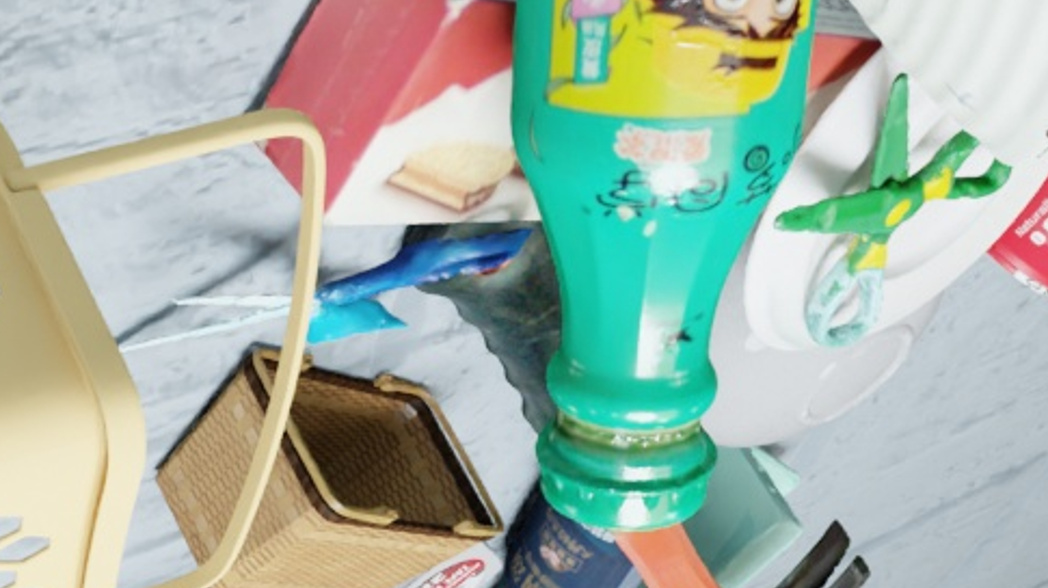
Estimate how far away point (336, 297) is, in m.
0.555
